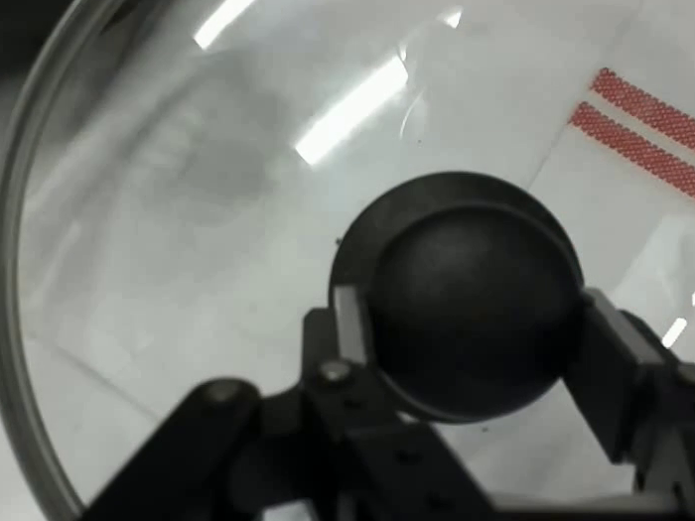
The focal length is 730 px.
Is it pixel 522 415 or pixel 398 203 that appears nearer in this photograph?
pixel 398 203

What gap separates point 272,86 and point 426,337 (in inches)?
5.81

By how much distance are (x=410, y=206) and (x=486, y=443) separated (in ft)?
0.425

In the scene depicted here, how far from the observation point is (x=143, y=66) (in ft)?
0.888

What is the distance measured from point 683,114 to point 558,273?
0.144 meters

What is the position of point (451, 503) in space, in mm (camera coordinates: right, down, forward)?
(13, 30, 89)

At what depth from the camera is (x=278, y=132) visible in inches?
10.58

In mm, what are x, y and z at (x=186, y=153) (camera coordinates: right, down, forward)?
(-60, -40, 269)

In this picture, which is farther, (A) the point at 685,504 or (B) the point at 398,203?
(B) the point at 398,203

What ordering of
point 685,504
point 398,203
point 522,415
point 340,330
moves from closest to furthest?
point 685,504, point 340,330, point 398,203, point 522,415

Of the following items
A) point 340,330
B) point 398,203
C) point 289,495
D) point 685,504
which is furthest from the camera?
point 398,203

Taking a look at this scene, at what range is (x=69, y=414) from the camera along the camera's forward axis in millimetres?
266

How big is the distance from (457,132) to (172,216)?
10.9cm

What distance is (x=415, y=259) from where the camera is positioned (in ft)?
0.515

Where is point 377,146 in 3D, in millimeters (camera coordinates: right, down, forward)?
(11, -42, 268)

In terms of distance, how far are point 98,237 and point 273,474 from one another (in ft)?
0.582

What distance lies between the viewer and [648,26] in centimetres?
26.8

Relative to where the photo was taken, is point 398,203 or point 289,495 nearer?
point 289,495

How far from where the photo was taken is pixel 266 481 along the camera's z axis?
11.6 centimetres

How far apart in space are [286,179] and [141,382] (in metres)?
0.092

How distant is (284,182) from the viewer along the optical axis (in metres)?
0.268

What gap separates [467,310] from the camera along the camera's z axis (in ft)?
0.507

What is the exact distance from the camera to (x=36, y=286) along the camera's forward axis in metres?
0.268
